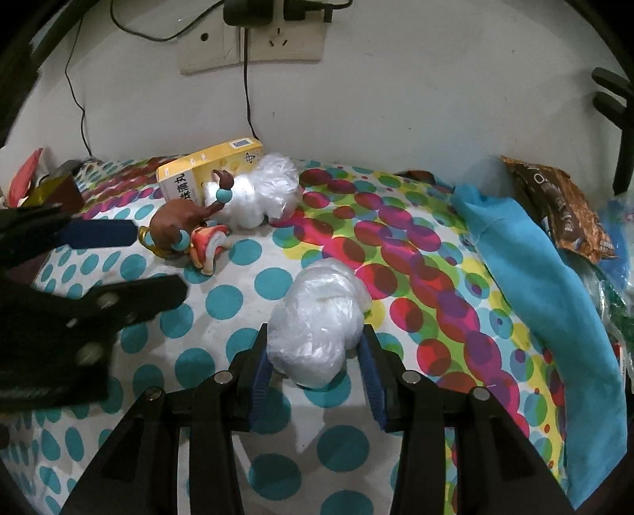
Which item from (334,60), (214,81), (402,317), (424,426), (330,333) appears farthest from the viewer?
(214,81)

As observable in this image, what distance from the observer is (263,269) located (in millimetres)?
153

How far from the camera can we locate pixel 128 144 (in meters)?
0.267

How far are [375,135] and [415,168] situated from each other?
0.057 meters

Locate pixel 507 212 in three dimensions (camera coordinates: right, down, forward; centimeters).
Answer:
(15.4, -4.5, 14.9)

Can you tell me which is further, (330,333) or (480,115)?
(480,115)

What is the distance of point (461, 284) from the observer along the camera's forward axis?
151 mm

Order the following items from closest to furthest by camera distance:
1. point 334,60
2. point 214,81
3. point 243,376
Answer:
point 243,376 < point 334,60 < point 214,81

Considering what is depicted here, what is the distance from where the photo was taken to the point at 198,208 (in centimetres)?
14.3

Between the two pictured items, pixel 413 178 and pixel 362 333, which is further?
pixel 413 178

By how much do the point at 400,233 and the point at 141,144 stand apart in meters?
0.381

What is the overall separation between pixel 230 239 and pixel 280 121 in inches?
5.97

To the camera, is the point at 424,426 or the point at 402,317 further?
the point at 402,317

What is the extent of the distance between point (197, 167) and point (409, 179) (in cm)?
20.8

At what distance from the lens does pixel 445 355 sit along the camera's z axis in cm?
11.9

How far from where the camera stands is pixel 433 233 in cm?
18.4

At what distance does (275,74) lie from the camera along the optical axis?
185 millimetres

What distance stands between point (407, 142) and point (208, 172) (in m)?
0.194

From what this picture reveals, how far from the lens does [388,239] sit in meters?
0.175

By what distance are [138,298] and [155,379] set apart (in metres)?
0.058

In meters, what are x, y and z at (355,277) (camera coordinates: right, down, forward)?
(0.019, 0.004, 0.117)

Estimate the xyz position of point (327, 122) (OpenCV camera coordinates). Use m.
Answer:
(0.011, -0.152, 0.220)

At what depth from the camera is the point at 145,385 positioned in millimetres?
99
